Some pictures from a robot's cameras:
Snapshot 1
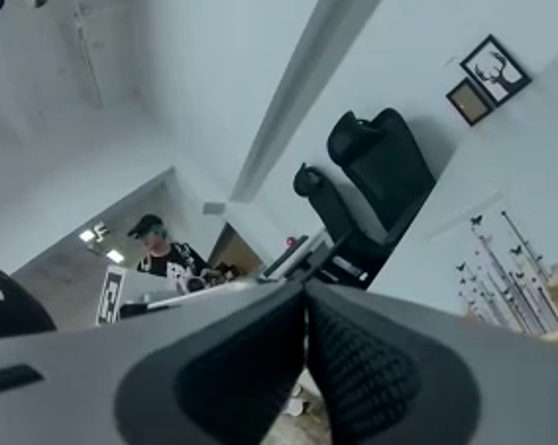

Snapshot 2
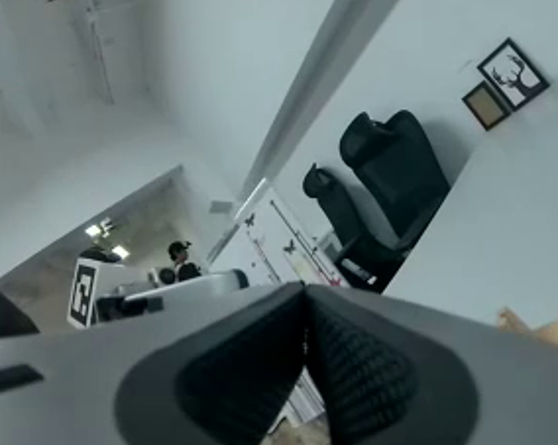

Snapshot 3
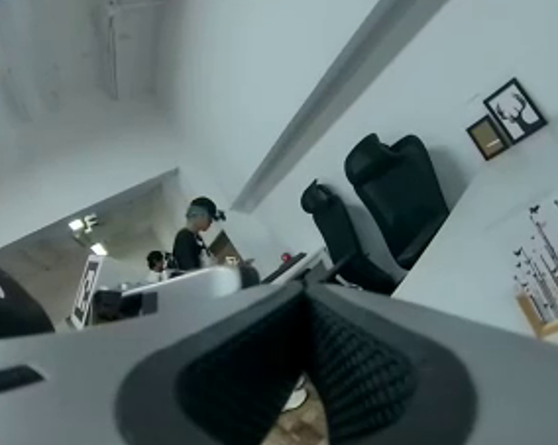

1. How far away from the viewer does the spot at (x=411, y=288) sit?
0.61 metres
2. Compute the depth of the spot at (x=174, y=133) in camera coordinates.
2.85 metres
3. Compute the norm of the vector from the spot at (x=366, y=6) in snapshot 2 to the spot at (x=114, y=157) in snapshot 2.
2.58 metres
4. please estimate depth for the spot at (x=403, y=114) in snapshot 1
1.04 metres
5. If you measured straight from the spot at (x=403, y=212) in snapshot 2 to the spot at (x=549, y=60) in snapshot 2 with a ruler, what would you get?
0.82 metres
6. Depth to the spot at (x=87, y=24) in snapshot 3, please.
1.81 metres
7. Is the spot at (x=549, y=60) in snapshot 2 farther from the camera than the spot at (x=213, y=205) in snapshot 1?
Nope
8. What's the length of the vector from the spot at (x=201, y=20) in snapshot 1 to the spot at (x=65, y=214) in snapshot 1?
2.09 metres
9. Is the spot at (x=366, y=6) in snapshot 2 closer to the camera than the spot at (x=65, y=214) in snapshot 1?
Yep
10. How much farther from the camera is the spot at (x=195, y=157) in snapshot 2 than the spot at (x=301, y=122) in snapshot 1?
1.29 metres
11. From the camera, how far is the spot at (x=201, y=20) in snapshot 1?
1.32 metres
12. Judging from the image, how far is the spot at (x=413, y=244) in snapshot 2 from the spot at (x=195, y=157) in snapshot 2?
2.47 metres
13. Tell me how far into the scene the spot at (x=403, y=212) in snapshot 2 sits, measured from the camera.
1.22 metres
